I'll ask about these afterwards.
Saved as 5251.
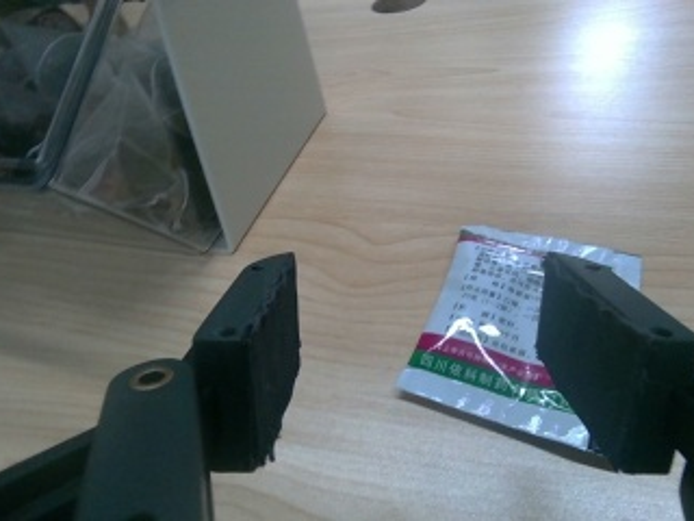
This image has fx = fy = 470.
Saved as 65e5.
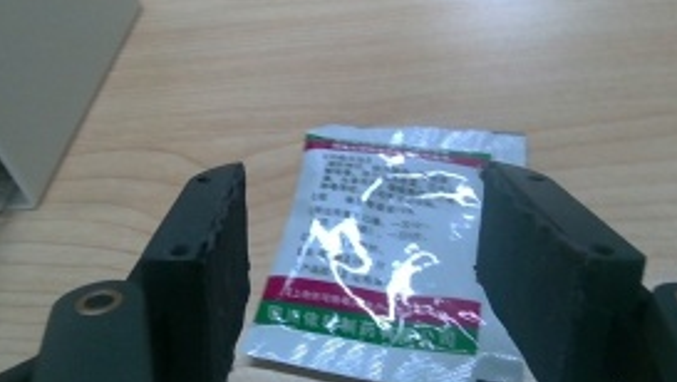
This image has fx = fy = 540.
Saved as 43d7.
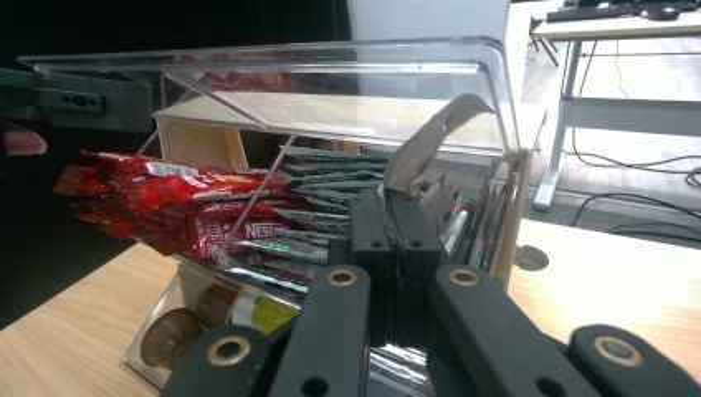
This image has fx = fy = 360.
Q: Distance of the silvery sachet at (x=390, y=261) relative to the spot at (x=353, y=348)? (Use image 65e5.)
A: 0.025 m
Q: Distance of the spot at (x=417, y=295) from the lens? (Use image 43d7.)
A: 0.080 m
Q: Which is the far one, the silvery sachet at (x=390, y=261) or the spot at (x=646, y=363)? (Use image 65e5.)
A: the silvery sachet at (x=390, y=261)
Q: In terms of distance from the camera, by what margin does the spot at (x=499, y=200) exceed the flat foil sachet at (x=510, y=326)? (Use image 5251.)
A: 0.053 m
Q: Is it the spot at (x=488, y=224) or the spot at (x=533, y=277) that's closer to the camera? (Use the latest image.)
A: the spot at (x=488, y=224)
